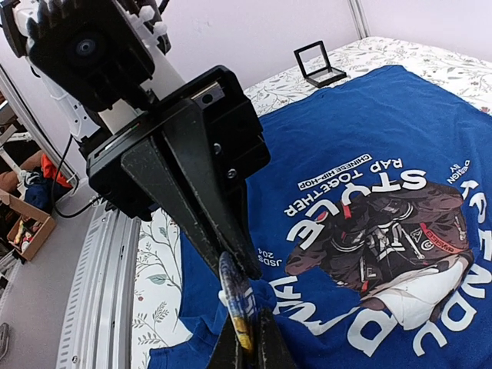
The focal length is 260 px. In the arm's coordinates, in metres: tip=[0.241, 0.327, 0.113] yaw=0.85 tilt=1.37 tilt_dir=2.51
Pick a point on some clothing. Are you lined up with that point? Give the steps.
Clothing: pixel (371, 224)
Where the gripper would land if lowered straight down: (250, 317)
Offset right in the picture ≈ 0.076 m
Offset up in the picture ≈ 0.107 m
Picture right, in the arm's axes = (cos(yaw), sin(yaw)) = (cos(0.85), sin(0.85)) = (0.660, 0.751)
Picture up, in the arm's axes = (-sin(yaw), cos(yaw)) = (-0.751, 0.660)
Move = offset right × picture right + offset up × picture up = 0.076 × (0.660, 0.751) + 0.107 × (-0.751, 0.660) = (-0.030, 0.128) m
Target = tip + move = (0.241, 0.327) + (-0.030, 0.128) = (0.211, 0.455) m
Distance to move = √((-0.030)² + 0.128²) = 0.131 m
Lined up (within 0.02 m)? 0.131 ≥ 0.02, so no
